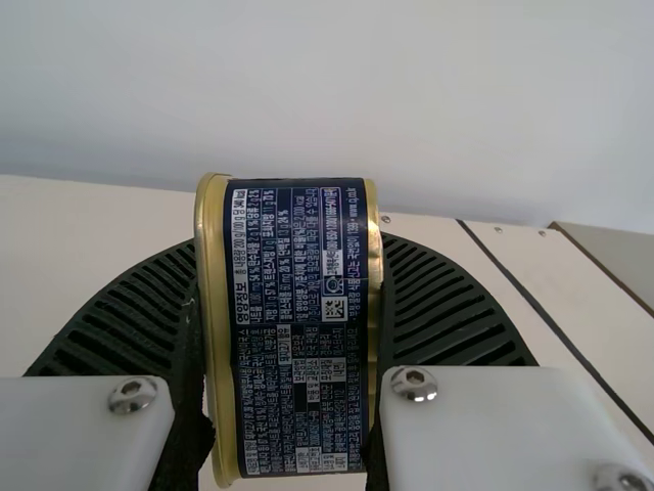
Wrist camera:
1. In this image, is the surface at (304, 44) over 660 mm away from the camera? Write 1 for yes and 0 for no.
0
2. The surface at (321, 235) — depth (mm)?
103 mm or so.
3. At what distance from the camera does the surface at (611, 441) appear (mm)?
It's about 59 mm away.
